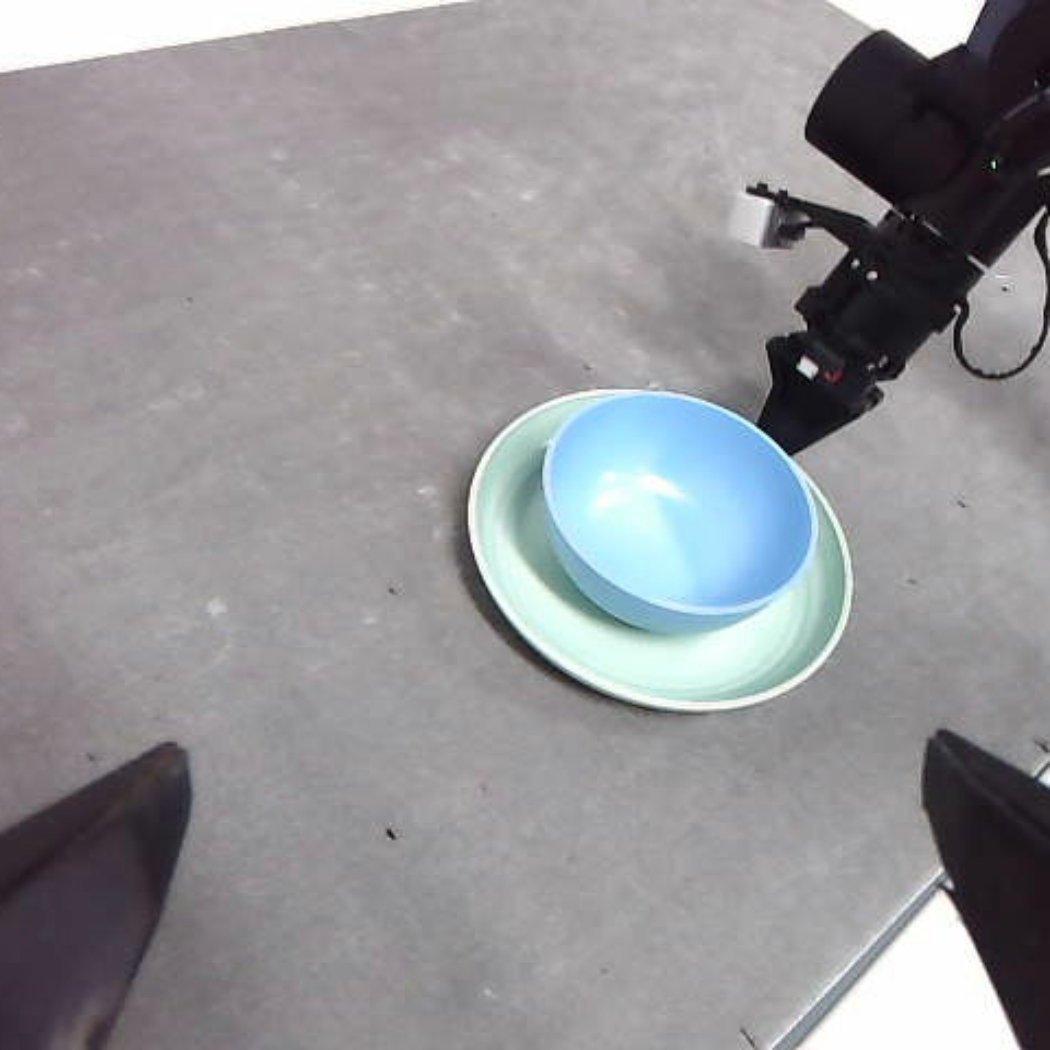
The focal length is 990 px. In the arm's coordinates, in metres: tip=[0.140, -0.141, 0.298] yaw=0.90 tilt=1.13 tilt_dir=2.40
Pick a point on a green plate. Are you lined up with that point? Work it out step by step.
Green plate: at (508, 539)
Spot straight below the gripper: below the image
Gap right in the image ≈ 0.012 m
Gap up in the image ≈ 0.280 m
Image right, in the arm's axes = (cos(yaw), sin(yaw)) = (cos(0.90), sin(0.90)) = (0.622, 0.783)
Image up, in the arm's axes = (-sin(yaw), cos(yaw)) = (-0.783, 0.622)
Move = gap right * image right + gap up * image up = 0.012 * (0.622, 0.783) + 0.280 * (-0.783, 0.622) = (-0.212, 0.184) m
Target = tip + move = (0.140, -0.141) + (-0.212, 0.184) = (-0.072, 0.043) m
Length of the move = sqrt((-0.212)^2 + 0.184^2) = 0.281 m
Lined up (within 0.02 m)? 0.281 >= 0.02, so no
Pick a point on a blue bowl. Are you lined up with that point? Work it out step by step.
Blue bowl: at (677, 506)
Spot straight below the gripper: below the image
Gap right in the image ≈ 0.103 m
Gap up in the image ≈ 0.318 m
Image right, in the arm's axes = (cos(yaw), sin(yaw)) = (cos(0.90), sin(0.90)) = (0.622, 0.783)
Image up, in the arm's axes = (-sin(yaw), cos(yaw)) = (-0.783, 0.622)
Move = gap right * image right + gap up * image up = 0.103 * (0.622, 0.783) + 0.318 * (-0.783, 0.622) = (-0.185, 0.278) m
Target = tip + move = (0.140, -0.141) + (-0.185, 0.278) = (-0.045, 0.137) m
Length of the move = sqrt((-0.185)^2 + 0.278^2) = 0.334 m
Lined up (within 0.02 m)? 0.334 >= 0.02, so no
